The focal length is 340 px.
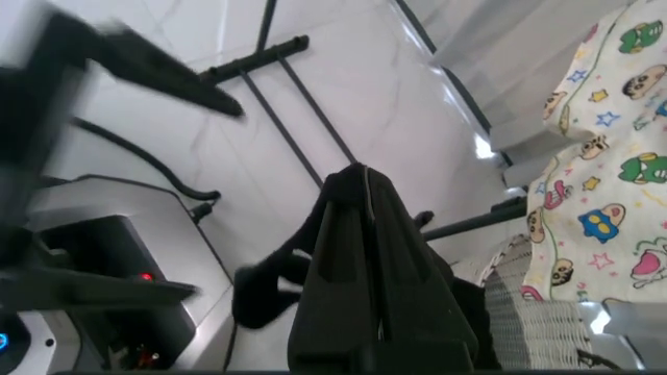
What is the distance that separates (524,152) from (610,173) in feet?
2.94

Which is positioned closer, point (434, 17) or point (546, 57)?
point (546, 57)

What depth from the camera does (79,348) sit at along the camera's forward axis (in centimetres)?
35.6

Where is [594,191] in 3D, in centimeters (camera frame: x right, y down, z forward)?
(34.1, 0.5, 43.4)

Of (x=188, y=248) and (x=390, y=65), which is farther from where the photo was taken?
(x=390, y=65)

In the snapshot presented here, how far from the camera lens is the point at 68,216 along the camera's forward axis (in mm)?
550

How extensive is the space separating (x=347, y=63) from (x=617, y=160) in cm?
93.7

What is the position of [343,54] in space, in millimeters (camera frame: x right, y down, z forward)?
(44, -477, 1212)

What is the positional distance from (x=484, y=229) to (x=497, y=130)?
0.39 metres

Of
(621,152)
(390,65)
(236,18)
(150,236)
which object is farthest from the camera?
(390,65)

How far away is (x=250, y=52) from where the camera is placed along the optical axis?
3.533 ft

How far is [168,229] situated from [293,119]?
56.0 centimetres

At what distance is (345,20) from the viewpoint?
1262mm

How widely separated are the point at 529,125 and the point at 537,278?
864 millimetres

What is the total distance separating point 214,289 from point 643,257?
62.3 cm

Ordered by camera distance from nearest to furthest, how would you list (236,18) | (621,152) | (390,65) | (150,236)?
(621,152) → (150,236) → (236,18) → (390,65)

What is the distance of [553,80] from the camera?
3.693ft

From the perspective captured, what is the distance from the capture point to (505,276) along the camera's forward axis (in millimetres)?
785

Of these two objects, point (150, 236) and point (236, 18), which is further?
point (236, 18)

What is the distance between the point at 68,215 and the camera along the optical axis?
1.808 feet

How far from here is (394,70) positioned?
1.27 meters

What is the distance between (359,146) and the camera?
44.00 inches

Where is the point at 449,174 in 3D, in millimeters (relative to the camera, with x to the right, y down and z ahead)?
(427, -48, 1219)
